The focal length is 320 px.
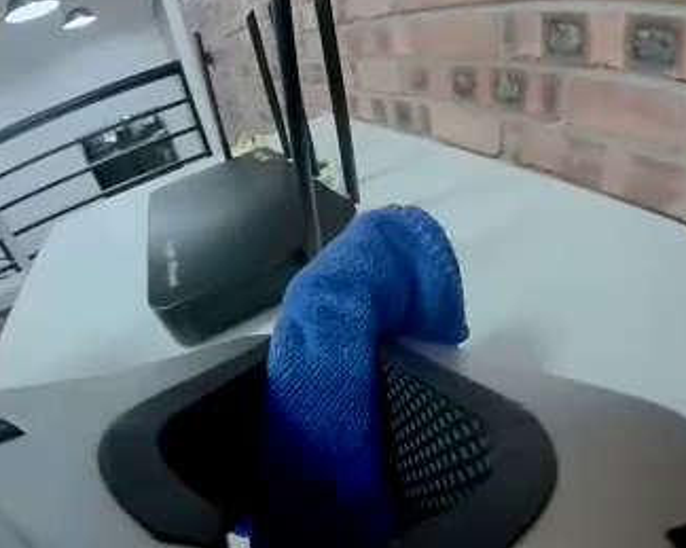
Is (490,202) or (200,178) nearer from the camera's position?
(490,202)

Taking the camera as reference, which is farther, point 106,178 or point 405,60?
point 106,178

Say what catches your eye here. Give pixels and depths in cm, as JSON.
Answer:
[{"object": "cloth", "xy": [352, 331], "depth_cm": 10.3}]

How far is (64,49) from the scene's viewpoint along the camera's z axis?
2.878 meters

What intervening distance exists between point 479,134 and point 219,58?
1572mm

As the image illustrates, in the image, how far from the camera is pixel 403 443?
0.099 metres

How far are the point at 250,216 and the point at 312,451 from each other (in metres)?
0.226

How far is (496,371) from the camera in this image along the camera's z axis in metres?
0.083

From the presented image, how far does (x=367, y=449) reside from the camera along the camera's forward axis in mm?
97

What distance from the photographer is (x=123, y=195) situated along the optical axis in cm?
51.0

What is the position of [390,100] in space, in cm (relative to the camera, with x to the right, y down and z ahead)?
(8.1, -27.8, 46.4)

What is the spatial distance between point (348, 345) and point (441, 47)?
39.2 cm

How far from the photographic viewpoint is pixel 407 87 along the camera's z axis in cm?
41.5

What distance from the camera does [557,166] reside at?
0.969 feet

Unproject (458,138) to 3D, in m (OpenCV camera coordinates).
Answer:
(0.161, -0.178, 0.394)

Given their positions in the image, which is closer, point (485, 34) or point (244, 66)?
point (485, 34)

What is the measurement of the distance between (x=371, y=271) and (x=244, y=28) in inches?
45.04

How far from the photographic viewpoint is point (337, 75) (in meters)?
0.212
